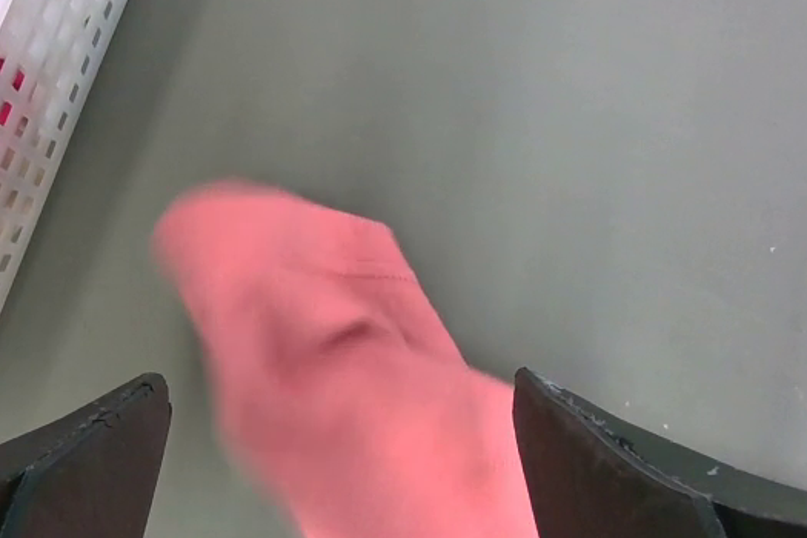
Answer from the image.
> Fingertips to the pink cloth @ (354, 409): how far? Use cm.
Approximately 4.7 cm
